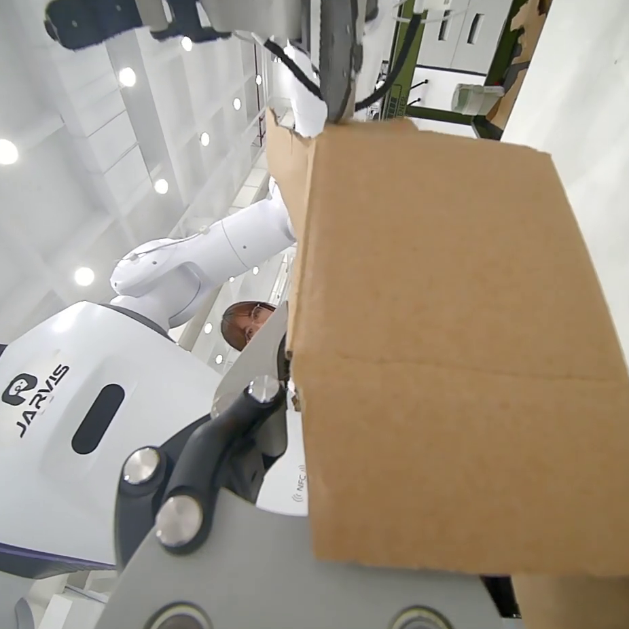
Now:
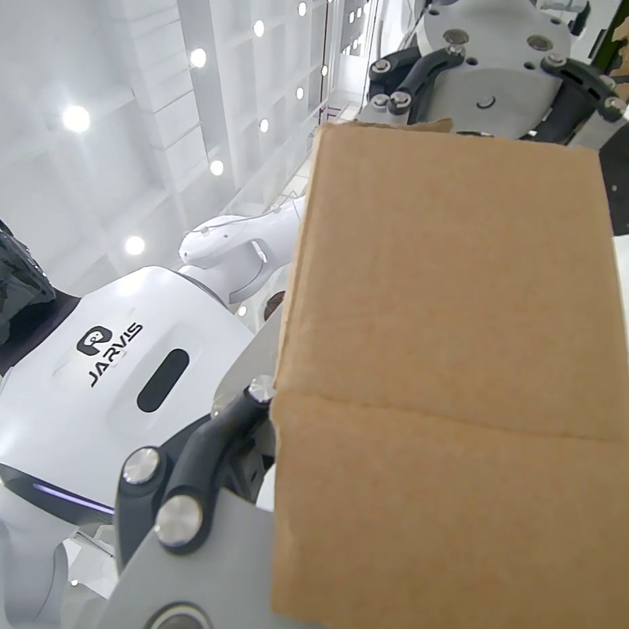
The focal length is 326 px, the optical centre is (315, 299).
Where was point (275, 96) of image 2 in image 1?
[212, 108]
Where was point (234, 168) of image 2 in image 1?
[179, 184]
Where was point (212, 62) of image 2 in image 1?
[142, 80]
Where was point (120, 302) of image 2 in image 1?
[46, 344]
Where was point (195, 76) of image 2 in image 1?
[126, 95]
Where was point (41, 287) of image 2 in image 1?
out of view
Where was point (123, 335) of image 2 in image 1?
[49, 379]
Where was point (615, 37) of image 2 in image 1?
[512, 27]
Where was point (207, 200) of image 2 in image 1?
[155, 221]
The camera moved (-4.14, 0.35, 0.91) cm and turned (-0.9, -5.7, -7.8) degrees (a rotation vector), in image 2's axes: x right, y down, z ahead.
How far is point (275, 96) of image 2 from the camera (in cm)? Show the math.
In image 1: (212, 108)
Lens distortion: small
With the camera's turn undone = (212, 108) rotated by (0.9, 5.7, 7.8) degrees = (272, 95)
Parallax in x = 272 - 275 = -3 px, too small to triangulate
Depth: about 538.0 cm
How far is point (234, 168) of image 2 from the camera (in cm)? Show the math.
In image 1: (179, 184)
Lens distortion: small
With the camera's turn undone = (179, 184) rotated by (0.9, 5.7, 7.8) degrees = (231, 167)
Parallax in x = 231 - 234 = -3 px, too small to triangulate
Depth: about 508.3 cm
